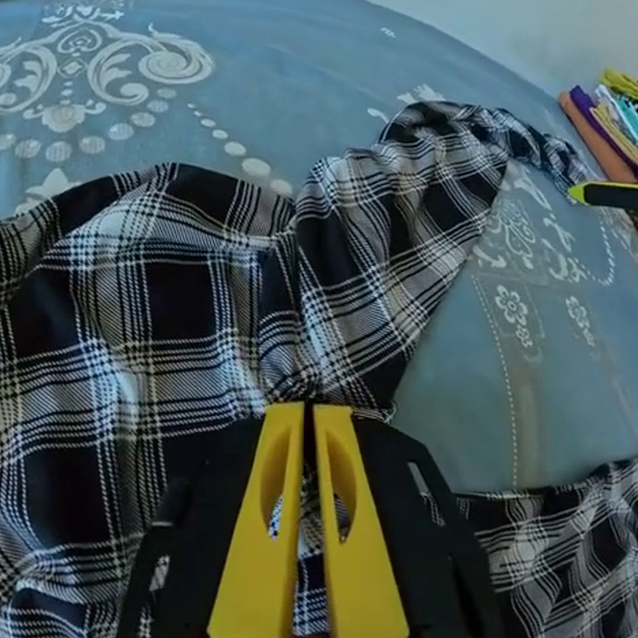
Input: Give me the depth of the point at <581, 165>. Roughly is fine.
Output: Approx. 0.50 m.
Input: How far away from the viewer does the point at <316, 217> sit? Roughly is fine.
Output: Approx. 0.23 m.
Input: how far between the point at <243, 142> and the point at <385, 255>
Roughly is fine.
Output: Approx. 0.13 m.
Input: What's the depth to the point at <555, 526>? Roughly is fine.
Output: Approx. 0.21 m.
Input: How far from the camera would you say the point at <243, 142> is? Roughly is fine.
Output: Approx. 0.26 m.
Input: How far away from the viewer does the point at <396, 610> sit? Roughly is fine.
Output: Approx. 0.05 m.
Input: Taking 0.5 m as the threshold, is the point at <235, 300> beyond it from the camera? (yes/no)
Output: No.
